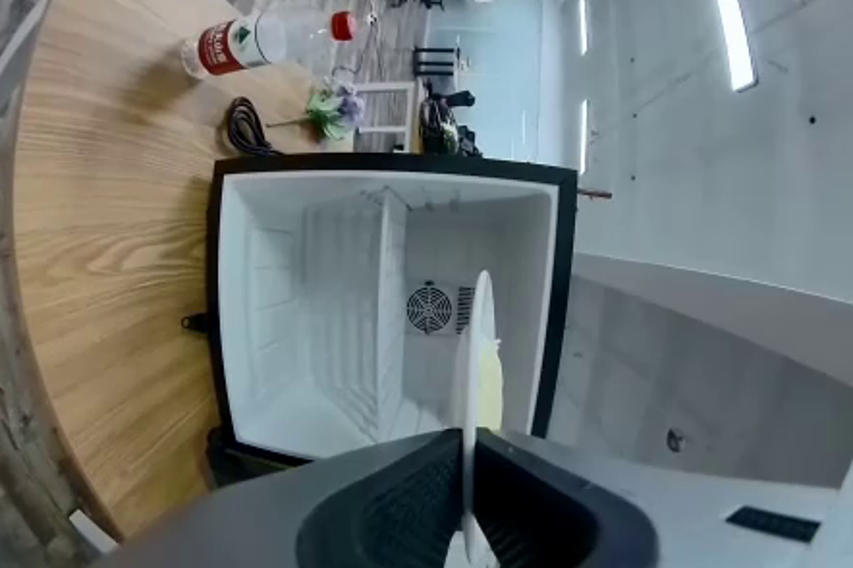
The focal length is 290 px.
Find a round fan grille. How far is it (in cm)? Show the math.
Location: (427, 304)
Opposite edges: (412, 293), (445, 326)
Apparent span = √((445 − 412)² + (326 − 293)²) = 47 px
Real span ≈ 8.3 cm
Depth = focal length × real span / apparent span = 290 × 8.3 / 47 = 51.2 cm
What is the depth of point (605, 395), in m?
3.977
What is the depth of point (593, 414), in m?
4.172
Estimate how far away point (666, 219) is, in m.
3.058
